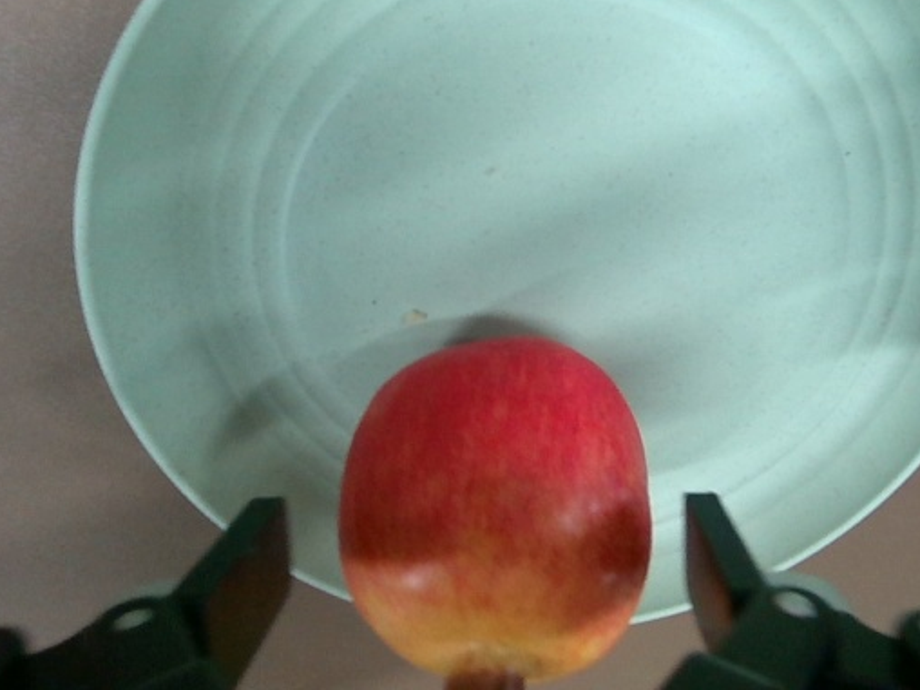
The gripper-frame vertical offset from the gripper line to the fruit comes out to 12mm up.
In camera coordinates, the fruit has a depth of 144mm.
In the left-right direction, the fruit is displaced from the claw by 3mm to the right.
